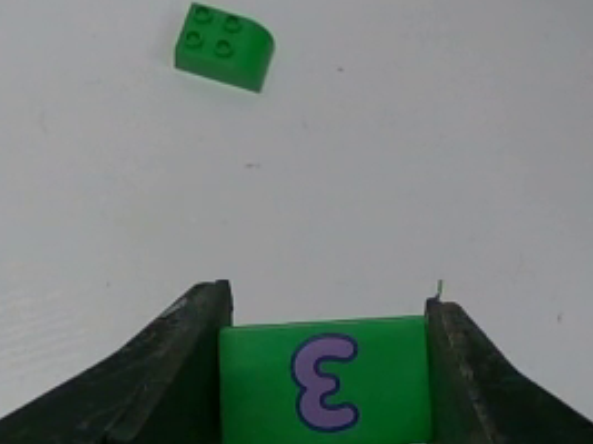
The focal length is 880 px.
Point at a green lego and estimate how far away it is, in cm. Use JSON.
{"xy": [225, 47], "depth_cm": 45.1}
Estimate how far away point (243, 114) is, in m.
0.461
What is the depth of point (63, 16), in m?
0.460
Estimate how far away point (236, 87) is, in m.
0.465
